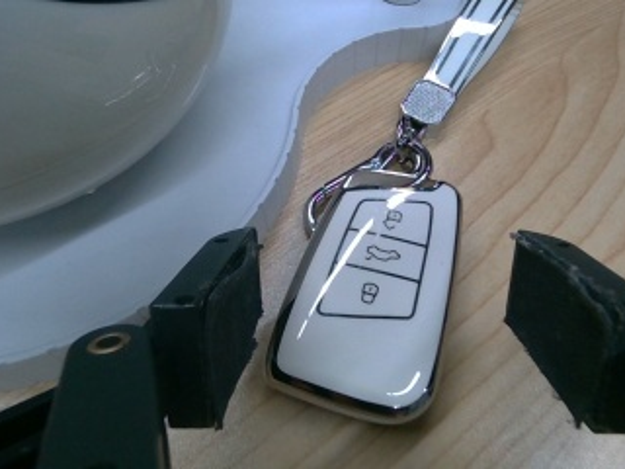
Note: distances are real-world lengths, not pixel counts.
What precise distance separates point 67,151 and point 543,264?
9.4 cm

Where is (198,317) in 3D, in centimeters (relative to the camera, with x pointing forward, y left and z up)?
(6.7, 1.7, -1.3)

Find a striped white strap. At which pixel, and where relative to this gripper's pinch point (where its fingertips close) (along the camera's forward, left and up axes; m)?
(471, 45), offset (0.044, -0.042, 0.079)

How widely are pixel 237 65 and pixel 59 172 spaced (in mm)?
83

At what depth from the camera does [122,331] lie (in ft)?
0.23

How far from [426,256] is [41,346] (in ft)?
0.31

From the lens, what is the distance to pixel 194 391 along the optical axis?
0.07m

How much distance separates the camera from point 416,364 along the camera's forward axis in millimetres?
94

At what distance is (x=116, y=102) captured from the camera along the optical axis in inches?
3.22

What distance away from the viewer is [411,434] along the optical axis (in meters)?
0.10

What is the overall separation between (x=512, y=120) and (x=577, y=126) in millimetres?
25

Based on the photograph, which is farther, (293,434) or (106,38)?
(293,434)

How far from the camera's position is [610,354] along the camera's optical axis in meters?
0.06

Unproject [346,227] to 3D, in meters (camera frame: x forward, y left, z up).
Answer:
(0.111, -0.009, 0.002)

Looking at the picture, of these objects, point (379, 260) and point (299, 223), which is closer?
point (379, 260)

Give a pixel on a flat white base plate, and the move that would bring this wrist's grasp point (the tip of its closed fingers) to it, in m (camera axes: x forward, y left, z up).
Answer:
(223, 155), offset (0.018, 0.045, 0.031)

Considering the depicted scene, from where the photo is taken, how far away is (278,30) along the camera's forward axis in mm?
161

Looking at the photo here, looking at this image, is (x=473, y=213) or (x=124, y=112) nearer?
(x=124, y=112)

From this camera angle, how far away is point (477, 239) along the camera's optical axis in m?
0.13
